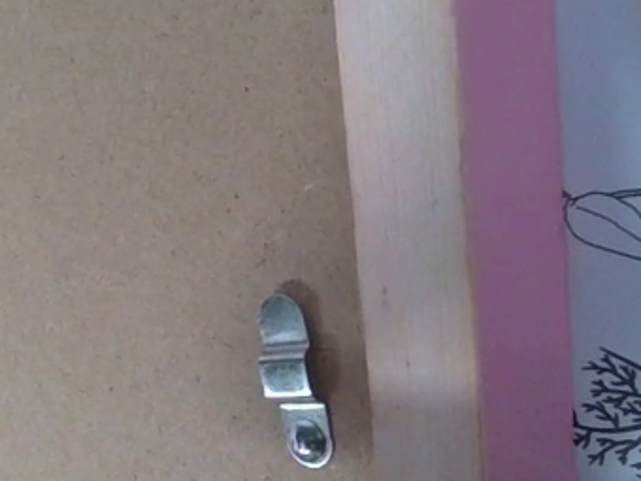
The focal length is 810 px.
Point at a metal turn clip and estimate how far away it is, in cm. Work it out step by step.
Position in the image: (281, 323)
Endpoints: (269, 296), (311, 466)
Apparent size = sqrt((311 - 269)^2 + (466 - 296)^2) = 175 px
Physical size ≈ 2.5 cm
Depth = focal length * physical size / apparent size = 810 * 2.5 / 175 = 11.6 cm
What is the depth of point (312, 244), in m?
0.107
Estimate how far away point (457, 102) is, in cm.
8.1
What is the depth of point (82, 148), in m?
0.129
